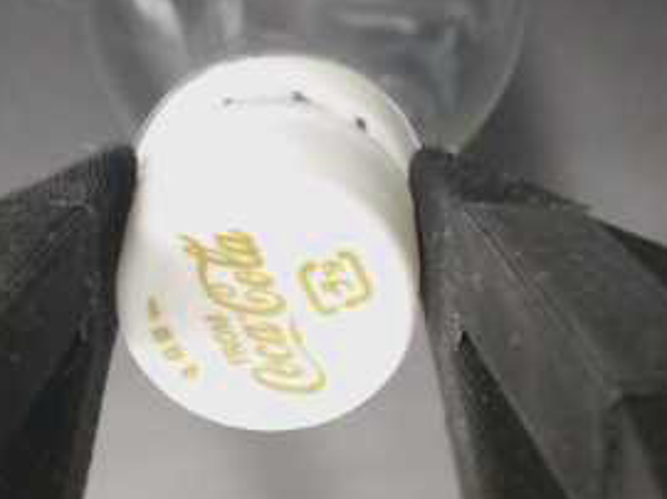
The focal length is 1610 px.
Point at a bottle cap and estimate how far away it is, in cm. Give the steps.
Position in the image: (270, 268)
Edges: (266, 58), (266, 431)
Apparent size = 431 - 58 = 373 px
Actual size: about 4.1 cm
Depth = focal length * actual size / apparent size = 1610 * 4.1 / 373 = 17.7 cm
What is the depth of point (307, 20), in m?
0.210
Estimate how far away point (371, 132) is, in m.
0.175
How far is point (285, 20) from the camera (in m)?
0.210
